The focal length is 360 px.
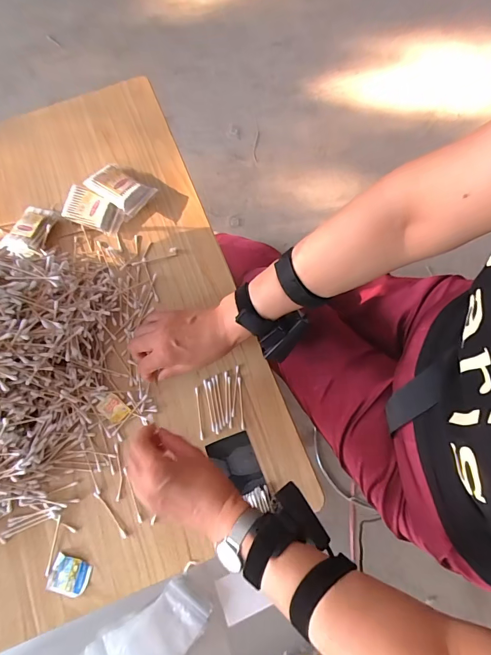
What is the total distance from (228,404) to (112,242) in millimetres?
320

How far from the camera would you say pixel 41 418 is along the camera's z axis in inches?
18.00

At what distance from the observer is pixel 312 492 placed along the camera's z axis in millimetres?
485

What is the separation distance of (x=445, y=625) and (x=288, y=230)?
1096 millimetres

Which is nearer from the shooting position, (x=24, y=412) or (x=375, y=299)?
(x=24, y=412)

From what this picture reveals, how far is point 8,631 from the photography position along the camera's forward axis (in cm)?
44.7

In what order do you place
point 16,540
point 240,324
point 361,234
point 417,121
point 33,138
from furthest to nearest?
point 417,121 → point 33,138 → point 16,540 → point 240,324 → point 361,234

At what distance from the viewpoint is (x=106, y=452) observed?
49.7 centimetres

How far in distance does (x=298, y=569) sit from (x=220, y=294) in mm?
369

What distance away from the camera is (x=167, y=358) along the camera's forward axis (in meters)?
0.45

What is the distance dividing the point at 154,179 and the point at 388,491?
595mm

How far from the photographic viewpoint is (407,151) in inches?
54.49

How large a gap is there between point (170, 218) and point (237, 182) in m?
0.81

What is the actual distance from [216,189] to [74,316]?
3.115 ft

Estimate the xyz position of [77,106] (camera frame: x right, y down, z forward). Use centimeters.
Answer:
(-30.8, -40.5, 66.4)

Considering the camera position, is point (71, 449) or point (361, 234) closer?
point (361, 234)

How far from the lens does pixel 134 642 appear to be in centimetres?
47.4

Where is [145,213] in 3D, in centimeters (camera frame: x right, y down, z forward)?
(-16.7, -19.1, 60.4)

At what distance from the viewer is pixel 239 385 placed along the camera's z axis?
1.707ft

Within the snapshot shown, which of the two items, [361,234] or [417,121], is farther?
[417,121]

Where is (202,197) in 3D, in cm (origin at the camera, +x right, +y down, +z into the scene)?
(-15.3, -46.2, 128.2)

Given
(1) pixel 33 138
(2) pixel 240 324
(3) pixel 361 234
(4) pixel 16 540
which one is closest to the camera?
(3) pixel 361 234

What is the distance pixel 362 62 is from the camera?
1.52m
